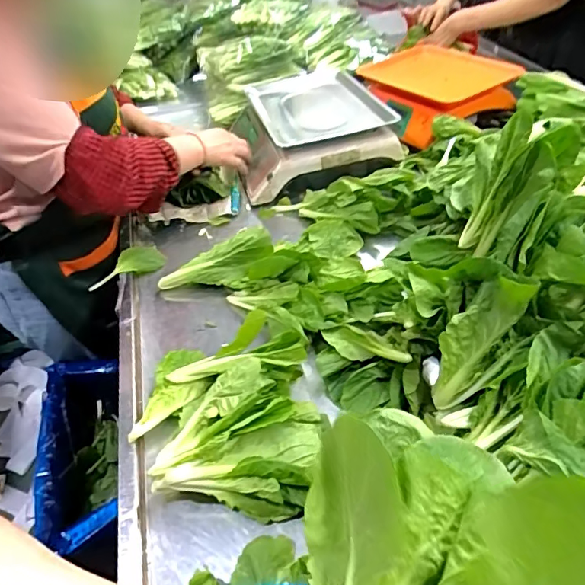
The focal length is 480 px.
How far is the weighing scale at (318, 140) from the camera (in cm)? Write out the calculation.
Opposite edges: (243, 182), (403, 145)
Physical size ~ 33.2 cm
Apparent size = sqrt((403 - 243)**2 + (182 - 145)**2) = 164 px
Distance from the camera = focal length * physical size / apparent size = 480 * 33.2 / 164 = 97.2 cm
